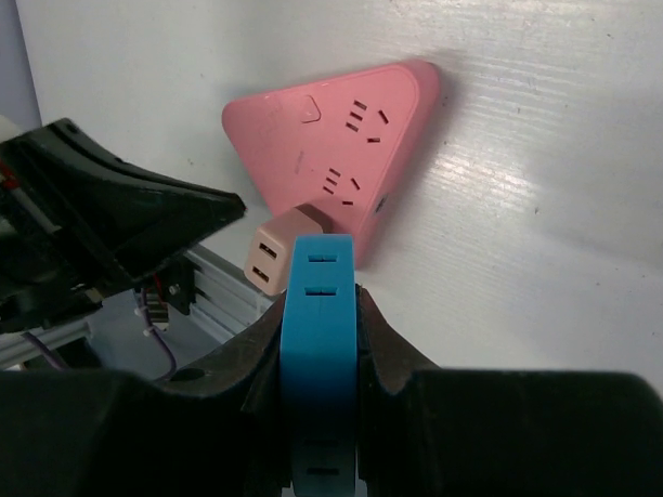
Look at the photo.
Query: i need the depth for the spot at (351, 300)
Result: 10.0 centimetres
Query: Between the spot at (611, 61) and the spot at (63, 265), which is further from where the shot was taken?
Result: the spot at (63, 265)
Query: Using depth, how far is the spot at (63, 265) from the spot at (333, 207)?
Result: 16.0 centimetres
